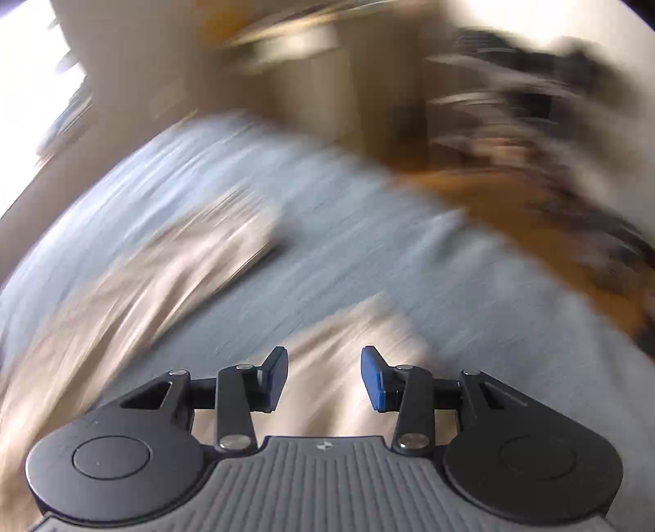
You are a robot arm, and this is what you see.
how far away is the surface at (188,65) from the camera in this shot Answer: roughly 103.9 cm
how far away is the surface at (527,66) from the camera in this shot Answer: roughly 54.5 cm
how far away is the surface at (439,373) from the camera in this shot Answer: roughly 19.4 cm
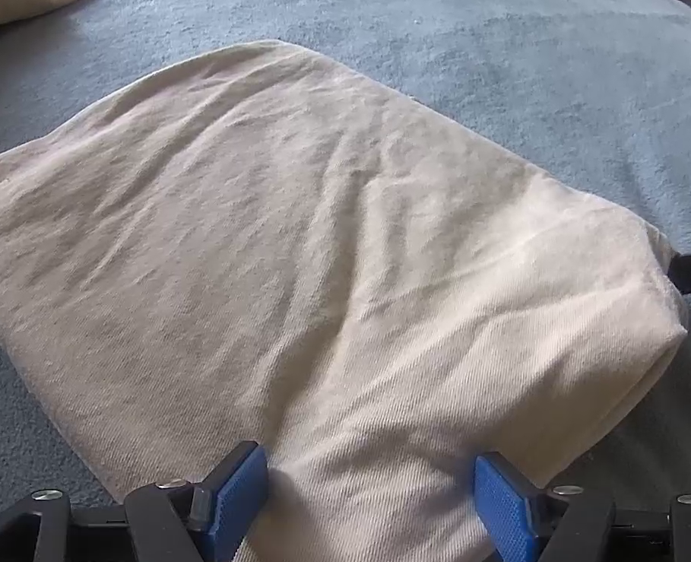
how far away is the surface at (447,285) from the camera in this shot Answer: roughly 19.1 cm
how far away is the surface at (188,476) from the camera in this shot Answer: roughly 13.9 cm
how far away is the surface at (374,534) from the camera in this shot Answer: roughly 13.3 cm
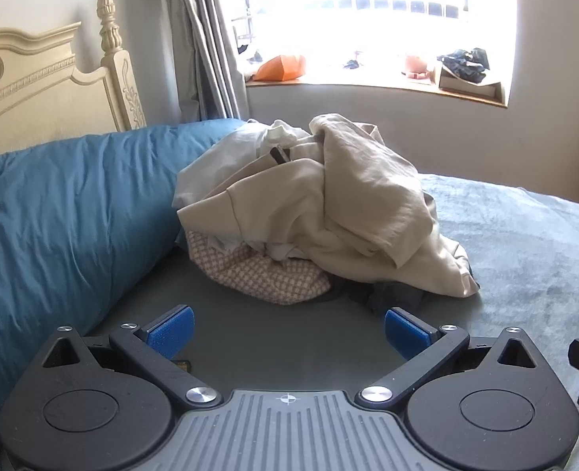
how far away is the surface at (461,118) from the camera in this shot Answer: roughly 119.3 cm
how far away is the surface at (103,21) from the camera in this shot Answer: roughly 83.4 cm
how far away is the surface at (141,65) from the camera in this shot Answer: roughly 118.7 cm
